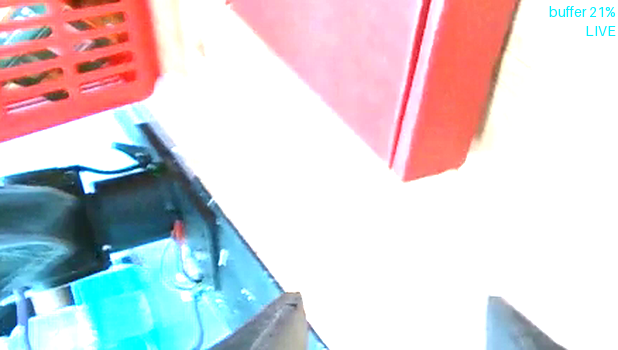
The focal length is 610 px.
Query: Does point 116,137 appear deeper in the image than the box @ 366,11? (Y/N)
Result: Y
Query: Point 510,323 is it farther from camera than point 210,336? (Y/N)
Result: N
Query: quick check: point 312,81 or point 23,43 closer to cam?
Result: point 312,81
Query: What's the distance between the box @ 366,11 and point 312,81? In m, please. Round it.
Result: about 0.04 m
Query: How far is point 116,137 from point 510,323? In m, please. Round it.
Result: about 0.67 m
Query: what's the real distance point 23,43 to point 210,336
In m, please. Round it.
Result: about 0.30 m
